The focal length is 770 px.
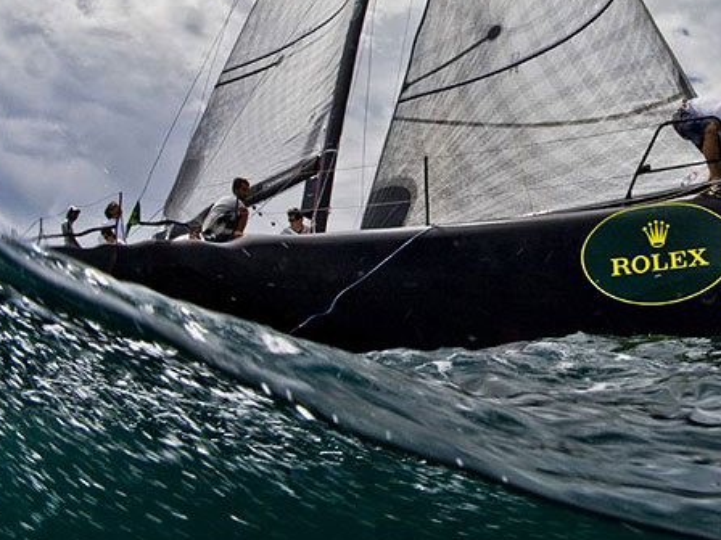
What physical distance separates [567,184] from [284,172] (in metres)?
3.89

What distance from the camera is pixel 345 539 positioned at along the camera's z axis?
269 cm

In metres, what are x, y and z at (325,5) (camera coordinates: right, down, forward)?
(-0.52, -3.95, 11.47)

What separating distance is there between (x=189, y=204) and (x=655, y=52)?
22.2 ft

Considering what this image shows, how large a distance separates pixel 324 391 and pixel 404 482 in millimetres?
417

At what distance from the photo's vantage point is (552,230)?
5420mm

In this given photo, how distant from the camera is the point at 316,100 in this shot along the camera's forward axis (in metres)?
10.6

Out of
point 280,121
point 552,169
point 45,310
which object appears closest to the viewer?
point 45,310

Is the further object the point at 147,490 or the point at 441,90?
the point at 441,90

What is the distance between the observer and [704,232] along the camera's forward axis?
5.23 metres

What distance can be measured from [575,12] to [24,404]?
7.87m

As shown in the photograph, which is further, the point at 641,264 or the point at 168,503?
the point at 641,264

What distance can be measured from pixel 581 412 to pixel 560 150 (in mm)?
5319

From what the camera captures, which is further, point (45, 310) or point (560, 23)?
point (560, 23)

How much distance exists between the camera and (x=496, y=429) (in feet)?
8.65

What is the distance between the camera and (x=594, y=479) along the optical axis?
2.41 m

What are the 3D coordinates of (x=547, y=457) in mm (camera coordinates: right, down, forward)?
(614, 614, 2517)

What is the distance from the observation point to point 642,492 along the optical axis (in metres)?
2.35

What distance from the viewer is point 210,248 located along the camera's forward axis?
18.4 ft

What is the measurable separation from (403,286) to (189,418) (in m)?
3.06

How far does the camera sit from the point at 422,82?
9.47 metres

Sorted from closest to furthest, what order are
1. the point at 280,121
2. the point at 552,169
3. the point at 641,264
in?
the point at 641,264 < the point at 552,169 < the point at 280,121

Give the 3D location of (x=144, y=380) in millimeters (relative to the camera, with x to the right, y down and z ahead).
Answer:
(-685, 349, 2426)
